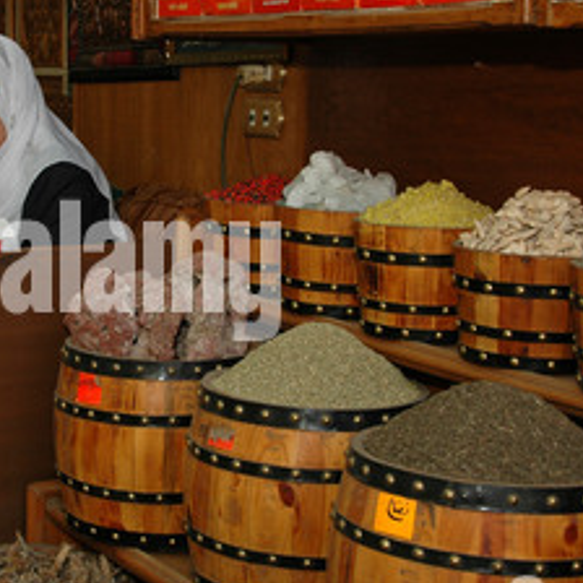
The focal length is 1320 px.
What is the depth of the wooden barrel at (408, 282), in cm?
281.8
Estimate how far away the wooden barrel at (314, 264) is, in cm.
312.9
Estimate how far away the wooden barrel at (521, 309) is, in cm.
252.1
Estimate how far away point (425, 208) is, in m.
2.854
